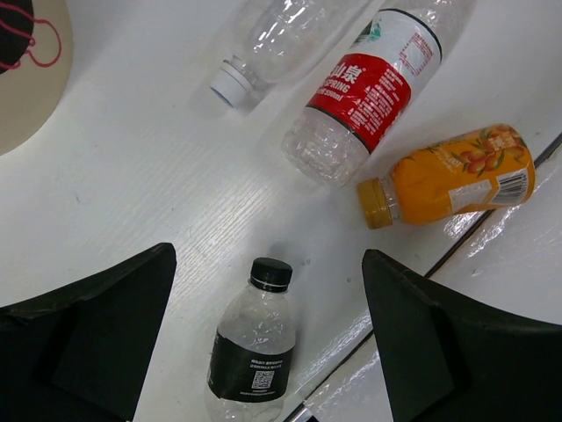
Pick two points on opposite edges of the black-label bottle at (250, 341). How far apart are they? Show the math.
Physical size ≈ 6.1 cm
Edge pixels: (215, 335), (294, 349)
Size in the image = √((294 − 215)² + (349 − 335)²) = 80 px
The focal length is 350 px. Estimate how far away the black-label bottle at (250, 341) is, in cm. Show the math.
Depth = focal length × physical size / size in the image = 350 × 6.1 / 80 = 26.7 cm
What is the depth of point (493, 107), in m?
0.295
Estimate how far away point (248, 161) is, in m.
0.302
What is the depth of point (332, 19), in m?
0.297
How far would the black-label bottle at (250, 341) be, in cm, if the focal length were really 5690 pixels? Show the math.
Depth = focal length × physical size / size in the image = 5690 × 6.1 / 80 = 433.9 cm
